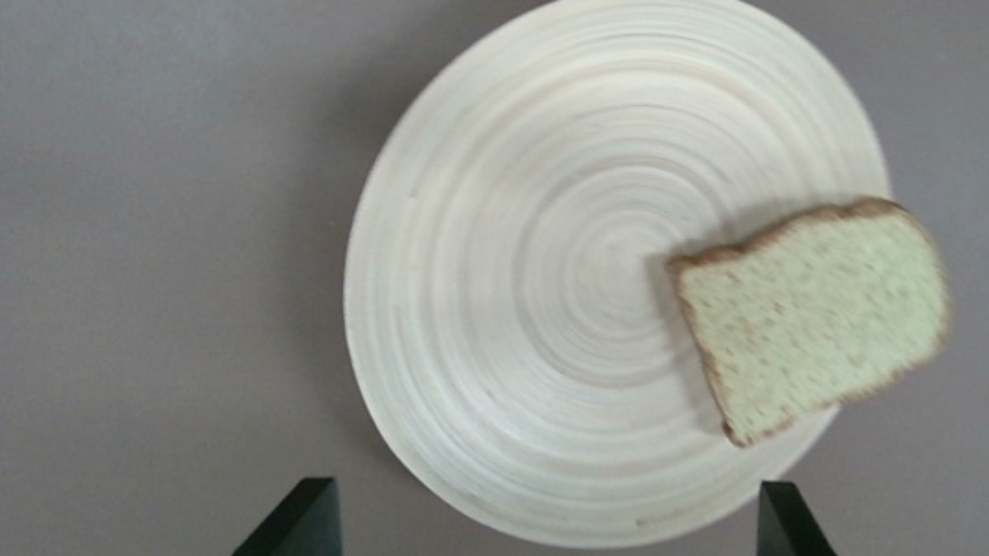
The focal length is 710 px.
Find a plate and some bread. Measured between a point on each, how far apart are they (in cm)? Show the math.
Plate: pixel (630, 127), depth ≈ 37.5 cm
Bread: pixel (813, 314), depth ≈ 40.2 cm
Gap across the image ≈ 14.6 cm
Depth gap = 40.2 - 37.5 = 2.7 cm
Total distance = sqrt(gap across the image^2 + depth gap^2) = sqrt(14.6^2 + 2.7^2) = 14.8 cm
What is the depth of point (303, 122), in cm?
33.8
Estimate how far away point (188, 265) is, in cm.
33.5
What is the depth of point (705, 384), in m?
0.43
